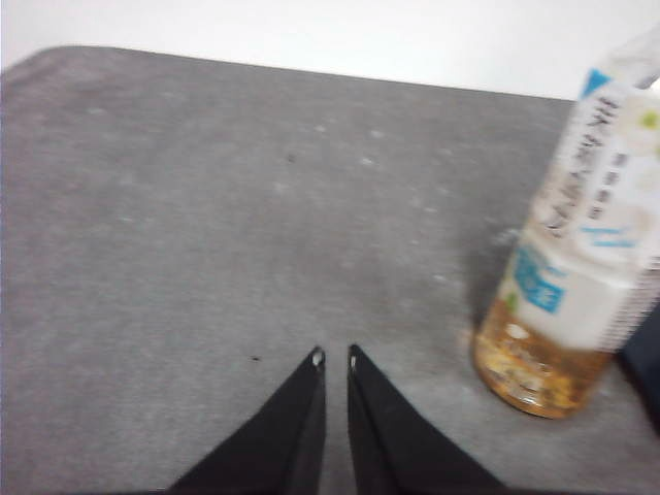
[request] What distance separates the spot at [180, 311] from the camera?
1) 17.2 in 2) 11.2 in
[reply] 2
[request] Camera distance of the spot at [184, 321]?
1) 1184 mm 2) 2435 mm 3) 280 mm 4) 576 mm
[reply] 3
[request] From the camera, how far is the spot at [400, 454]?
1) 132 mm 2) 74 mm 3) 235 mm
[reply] 2
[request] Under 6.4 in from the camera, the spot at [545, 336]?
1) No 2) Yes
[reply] 1
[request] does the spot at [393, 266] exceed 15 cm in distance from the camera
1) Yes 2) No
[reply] 1
